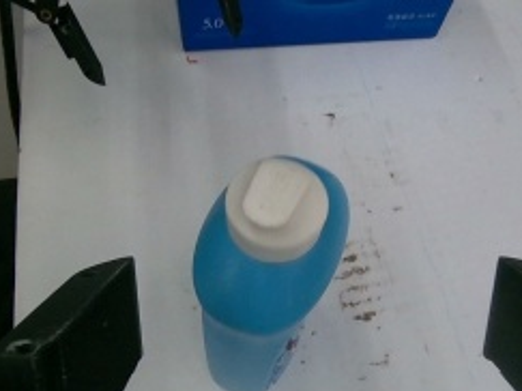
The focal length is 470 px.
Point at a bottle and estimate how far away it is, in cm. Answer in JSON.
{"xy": [271, 239], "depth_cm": 14.2}
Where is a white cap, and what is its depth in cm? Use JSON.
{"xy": [276, 194], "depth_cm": 13.8}
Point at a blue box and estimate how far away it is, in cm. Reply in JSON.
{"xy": [282, 22], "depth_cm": 40.5}
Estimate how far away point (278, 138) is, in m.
0.386
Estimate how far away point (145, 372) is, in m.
0.304
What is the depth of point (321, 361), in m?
0.315
